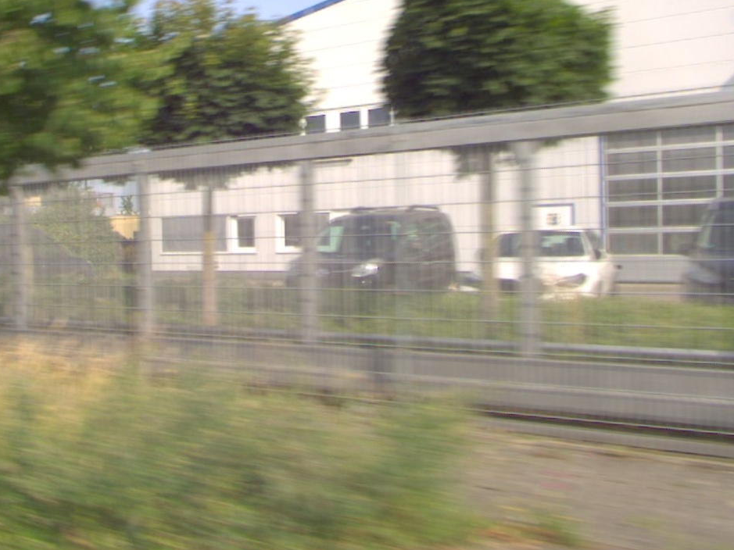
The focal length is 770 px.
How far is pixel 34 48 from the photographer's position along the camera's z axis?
3770 mm

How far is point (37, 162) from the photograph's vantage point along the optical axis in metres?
4.23

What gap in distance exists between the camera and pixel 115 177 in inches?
277

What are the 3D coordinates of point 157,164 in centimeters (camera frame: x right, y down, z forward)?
(-192, -98, 684)

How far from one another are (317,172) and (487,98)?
1.82m

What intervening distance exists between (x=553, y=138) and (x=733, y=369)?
68.7 inches

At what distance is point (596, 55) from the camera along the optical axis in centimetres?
733

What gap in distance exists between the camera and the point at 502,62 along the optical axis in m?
6.77

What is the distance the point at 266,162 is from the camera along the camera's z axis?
21.0 feet

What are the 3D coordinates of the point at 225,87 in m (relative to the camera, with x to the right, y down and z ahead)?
(-1.49, -1.90, 7.89)

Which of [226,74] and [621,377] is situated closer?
[621,377]

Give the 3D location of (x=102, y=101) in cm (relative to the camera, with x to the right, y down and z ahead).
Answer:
(-152, -96, 423)

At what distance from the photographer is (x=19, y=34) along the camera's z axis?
3767 millimetres

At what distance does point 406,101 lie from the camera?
7523 mm

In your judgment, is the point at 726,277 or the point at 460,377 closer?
the point at 726,277

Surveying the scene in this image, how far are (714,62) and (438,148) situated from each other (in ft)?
55.8

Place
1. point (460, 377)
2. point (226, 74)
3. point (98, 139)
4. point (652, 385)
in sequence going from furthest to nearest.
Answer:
1. point (226, 74)
2. point (460, 377)
3. point (652, 385)
4. point (98, 139)

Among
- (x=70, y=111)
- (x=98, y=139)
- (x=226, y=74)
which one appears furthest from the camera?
(x=226, y=74)

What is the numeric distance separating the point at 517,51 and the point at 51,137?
417cm

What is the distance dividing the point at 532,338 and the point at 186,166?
10.7 ft

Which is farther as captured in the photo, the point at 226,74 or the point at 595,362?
the point at 226,74

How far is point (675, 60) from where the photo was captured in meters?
20.6

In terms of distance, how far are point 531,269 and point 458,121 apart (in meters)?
1.16
